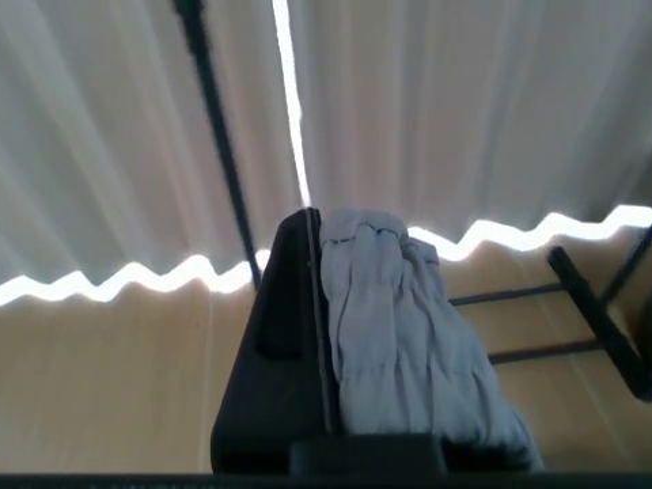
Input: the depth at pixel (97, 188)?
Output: Somewhere near 97.2 centimeters.
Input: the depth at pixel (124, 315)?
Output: Somewhere near 113.0 centimeters.
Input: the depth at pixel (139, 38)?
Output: Somewhere near 72.4 centimeters.
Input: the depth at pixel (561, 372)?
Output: Somewhere near 97.4 centimeters.
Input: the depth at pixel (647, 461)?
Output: Somewhere near 85.3 centimeters.
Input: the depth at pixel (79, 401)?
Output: Somewhere near 98.1 centimeters.
